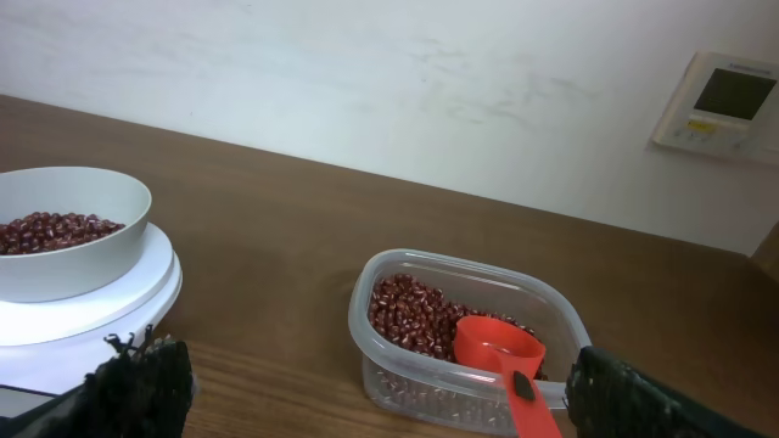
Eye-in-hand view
Seen from the wrist camera, the scoop @ 499,336 is offset from the fingertips by 8.3 cm to the right.
The side offset from the fingertips to the white bowl @ 85,190 works out to 24.0 cm to the left.
Depth-wise, along the approach, the scoop @ 499,336 lies in front of the fingers by 15.7 cm.
In this image, the depth of the white bowl @ 85,190 is roughly 31.0 cm.
